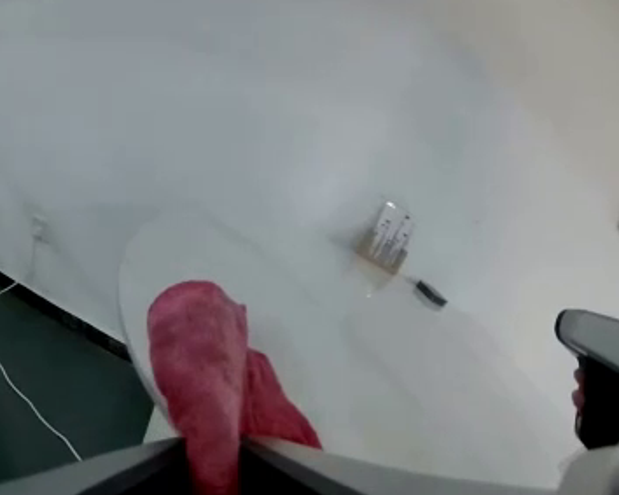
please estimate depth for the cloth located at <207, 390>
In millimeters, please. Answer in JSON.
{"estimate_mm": 80}
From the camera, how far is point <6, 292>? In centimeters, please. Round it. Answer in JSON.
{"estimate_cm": 63}
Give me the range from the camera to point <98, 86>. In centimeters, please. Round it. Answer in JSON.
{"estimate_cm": 52}
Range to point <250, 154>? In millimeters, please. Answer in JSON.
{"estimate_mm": 601}
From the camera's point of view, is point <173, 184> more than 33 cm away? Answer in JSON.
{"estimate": true}
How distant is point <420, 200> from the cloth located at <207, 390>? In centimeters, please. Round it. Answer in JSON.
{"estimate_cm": 65}
